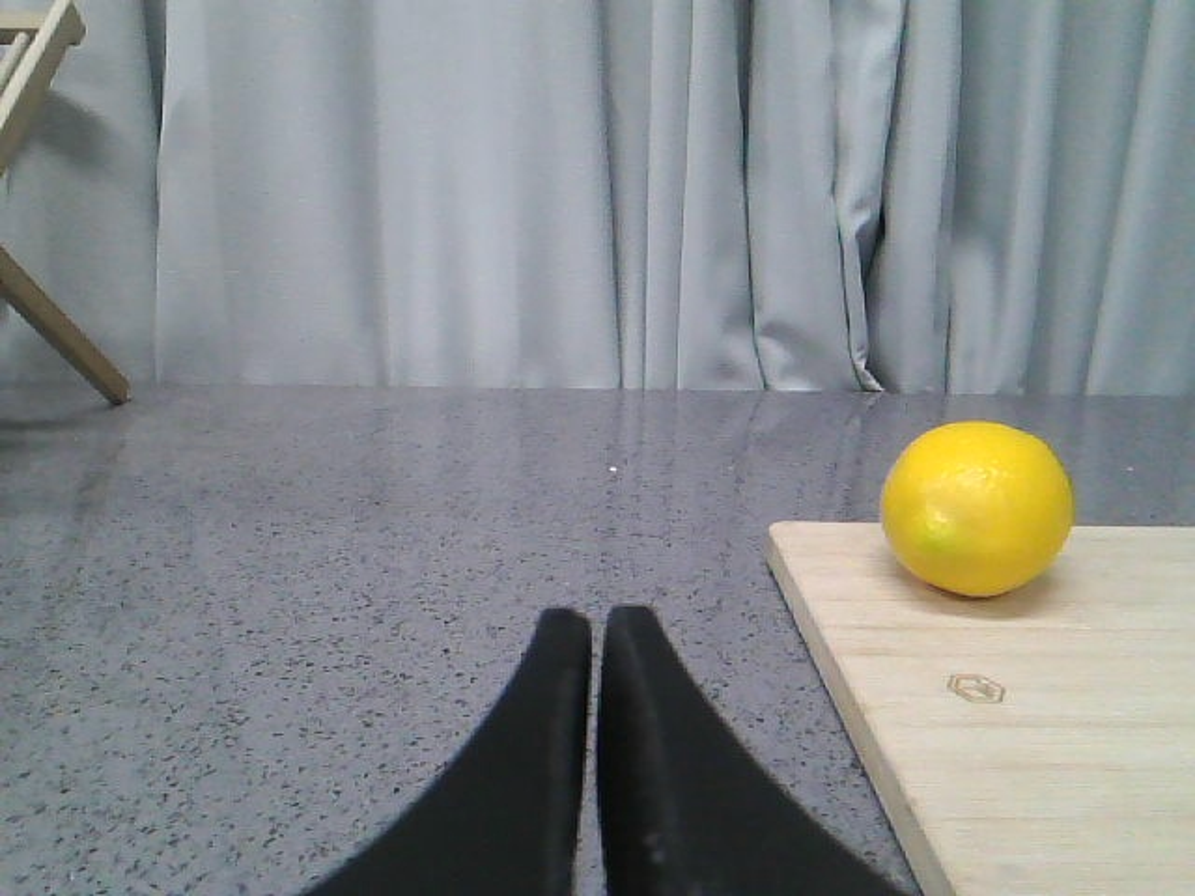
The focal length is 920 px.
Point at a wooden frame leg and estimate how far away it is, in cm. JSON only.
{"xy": [56, 318], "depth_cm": 58.9}
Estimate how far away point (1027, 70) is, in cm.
68.7
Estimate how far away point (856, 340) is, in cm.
73.0
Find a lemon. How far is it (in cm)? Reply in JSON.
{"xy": [977, 508], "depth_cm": 33.0}
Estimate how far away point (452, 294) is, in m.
0.73
